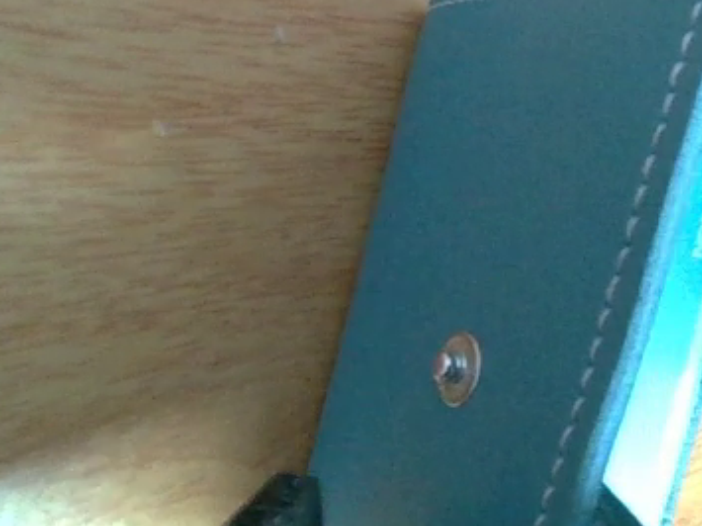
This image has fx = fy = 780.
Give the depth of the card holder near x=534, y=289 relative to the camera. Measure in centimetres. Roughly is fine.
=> 9 centimetres.
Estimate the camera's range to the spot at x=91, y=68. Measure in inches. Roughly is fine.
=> 4 inches.
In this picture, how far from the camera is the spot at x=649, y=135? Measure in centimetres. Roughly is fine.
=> 8 centimetres.
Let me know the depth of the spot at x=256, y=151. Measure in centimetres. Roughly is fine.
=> 12 centimetres.
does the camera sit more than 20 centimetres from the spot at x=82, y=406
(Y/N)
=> N.
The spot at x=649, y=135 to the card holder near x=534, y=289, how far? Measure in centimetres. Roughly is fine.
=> 2 centimetres.
